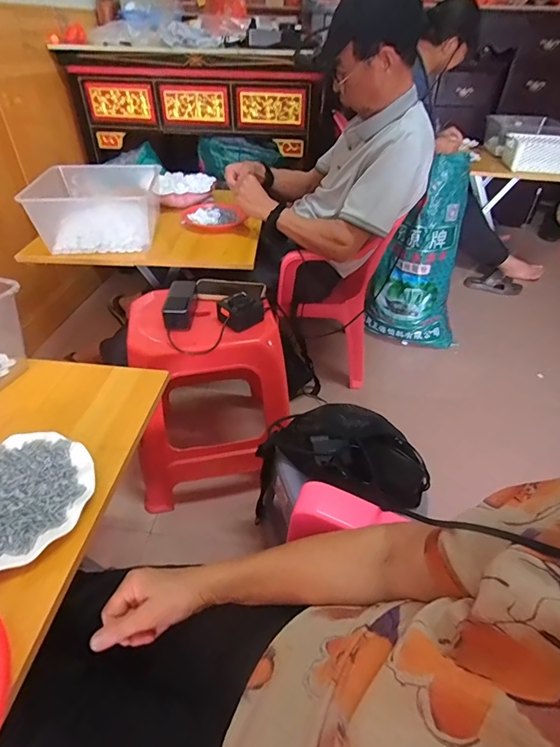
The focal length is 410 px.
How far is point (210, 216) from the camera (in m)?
1.239
